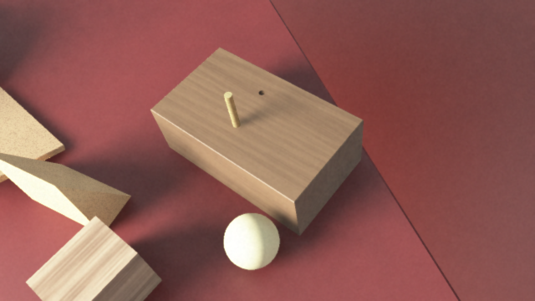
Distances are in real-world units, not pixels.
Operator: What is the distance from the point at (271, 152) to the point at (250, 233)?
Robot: 5 cm
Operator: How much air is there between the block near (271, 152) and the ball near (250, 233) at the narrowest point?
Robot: 1 cm
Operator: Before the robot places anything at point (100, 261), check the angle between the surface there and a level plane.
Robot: 0°
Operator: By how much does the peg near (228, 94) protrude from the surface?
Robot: 3 cm
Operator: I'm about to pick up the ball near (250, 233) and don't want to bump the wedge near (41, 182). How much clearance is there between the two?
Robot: 9 cm
